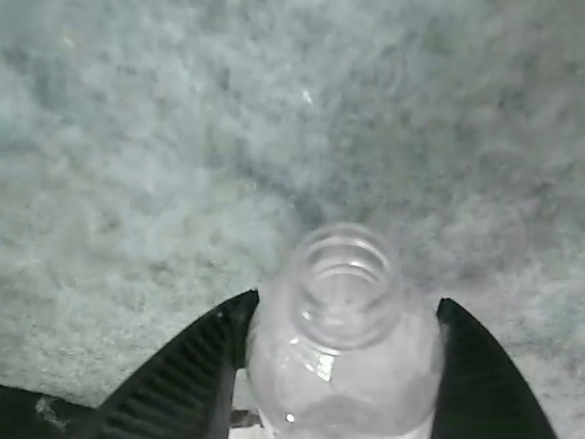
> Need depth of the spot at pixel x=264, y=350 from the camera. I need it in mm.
It's about 110 mm away.
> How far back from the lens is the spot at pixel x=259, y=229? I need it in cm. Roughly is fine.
Maybe 13 cm.
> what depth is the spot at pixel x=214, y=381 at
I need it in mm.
About 96 mm.
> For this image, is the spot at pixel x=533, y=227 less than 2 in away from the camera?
no
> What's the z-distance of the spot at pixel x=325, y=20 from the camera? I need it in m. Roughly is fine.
Depth: 0.09 m.
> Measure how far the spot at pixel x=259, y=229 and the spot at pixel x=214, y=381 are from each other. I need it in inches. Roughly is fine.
Roughly 2 in in a straight line.
